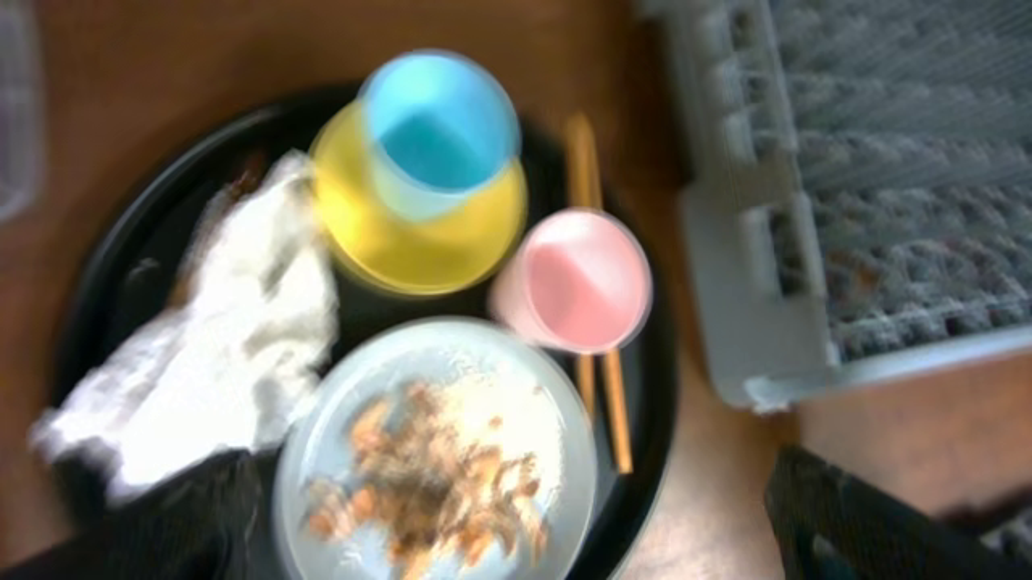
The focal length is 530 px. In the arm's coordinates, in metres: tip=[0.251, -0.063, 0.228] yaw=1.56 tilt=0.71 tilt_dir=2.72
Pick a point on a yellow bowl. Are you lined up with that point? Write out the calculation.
Yellow bowl: pixel (424, 258)
Where the gripper would land if lowered straight down: (388, 413)
Offset right in the picture ≈ 0.014 m
Offset up in the picture ≈ 0.091 m
Picture right, in the arm's axes = (cos(yaw), sin(yaw)) = (cos(1.56), sin(1.56)) = (0.011, 1.000)
Picture up, in the arm's axes = (-sin(yaw), cos(yaw)) = (-1.000, 0.011)
Move = offset right * picture right + offset up * picture up = 0.014 * (0.011, 1.000) + 0.091 * (-1.000, 0.011) = (-0.091, 0.015) m
Target = tip + move = (0.251, -0.063) + (-0.091, 0.015) = (0.160, -0.048) m
Distance to move = sqrt((-0.091)^2 + 0.015^2) = 0.092 m
Lined up (within 0.02 m)? 0.092 >= 0.02, so no
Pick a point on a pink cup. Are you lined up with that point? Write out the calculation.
Pink cup: pixel (571, 292)
Where the gripper would land if lowered straight down: (388, 413)
Offset right in the picture ≈ 0.105 m
Offset up in the picture ≈ 0.075 m
Picture right, in the arm's axes = (cos(yaw), sin(yaw)) = (cos(1.56), sin(1.56)) = (0.011, 1.000)
Picture up, in the arm's axes = (-sin(yaw), cos(yaw)) = (-1.000, 0.011)
Move = offset right * picture right + offset up * picture up = 0.105 * (0.011, 1.000) + 0.075 * (-1.000, 0.011) = (-0.074, 0.106) m
Target = tip + move = (0.251, -0.063) + (-0.074, 0.106) = (0.177, 0.043) m
Distance to move = sqrt((-0.074)^2 + 0.106^2) = 0.129 m
Lined up (within 0.02 m)? 0.129 >= 0.02, so no
